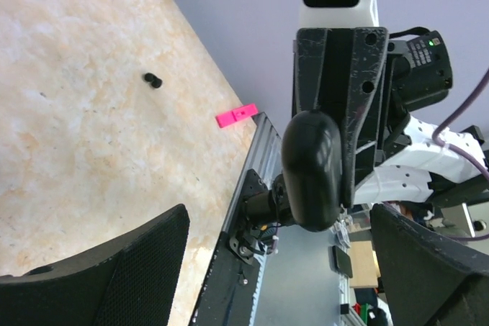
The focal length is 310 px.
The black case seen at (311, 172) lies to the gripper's right.
